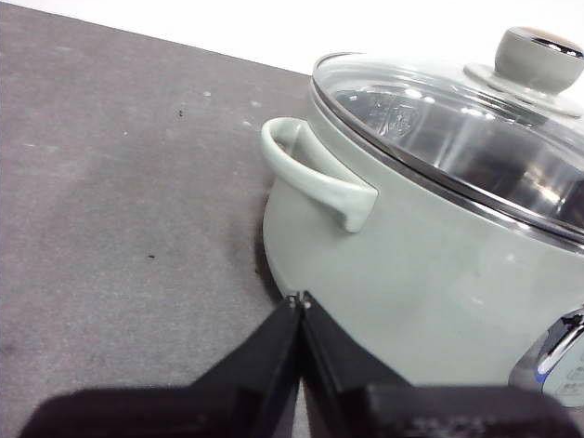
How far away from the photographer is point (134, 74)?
0.542 meters

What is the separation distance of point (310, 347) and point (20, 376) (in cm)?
17.7

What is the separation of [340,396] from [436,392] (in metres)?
0.020

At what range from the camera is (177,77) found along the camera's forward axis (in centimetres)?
57.7

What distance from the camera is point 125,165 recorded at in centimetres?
37.2

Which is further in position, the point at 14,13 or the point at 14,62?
the point at 14,13

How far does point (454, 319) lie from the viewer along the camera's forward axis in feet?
0.666

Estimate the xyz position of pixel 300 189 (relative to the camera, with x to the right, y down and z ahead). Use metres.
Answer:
(0.004, -0.015, 0.212)

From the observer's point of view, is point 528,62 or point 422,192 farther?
point 528,62

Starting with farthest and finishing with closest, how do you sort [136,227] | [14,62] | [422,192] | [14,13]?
[14,13], [14,62], [136,227], [422,192]

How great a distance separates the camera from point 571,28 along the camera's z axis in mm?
770

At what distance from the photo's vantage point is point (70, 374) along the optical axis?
21.1 centimetres

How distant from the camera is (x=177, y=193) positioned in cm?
35.8

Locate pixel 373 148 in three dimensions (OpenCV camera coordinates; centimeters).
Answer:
(4.1, -3.5, 20.8)

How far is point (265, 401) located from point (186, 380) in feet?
0.541

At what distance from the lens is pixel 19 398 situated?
0.196 metres

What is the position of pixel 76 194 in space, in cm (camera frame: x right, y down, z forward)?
(-16.2, -1.8, 32.3)

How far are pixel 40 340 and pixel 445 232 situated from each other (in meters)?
0.210

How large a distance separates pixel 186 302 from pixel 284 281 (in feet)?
0.208

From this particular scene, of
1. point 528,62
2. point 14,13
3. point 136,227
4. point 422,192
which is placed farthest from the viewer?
point 14,13

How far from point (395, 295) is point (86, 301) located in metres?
0.175

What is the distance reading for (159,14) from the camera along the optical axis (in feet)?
2.248

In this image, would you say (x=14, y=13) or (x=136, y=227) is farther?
(x=14, y=13)
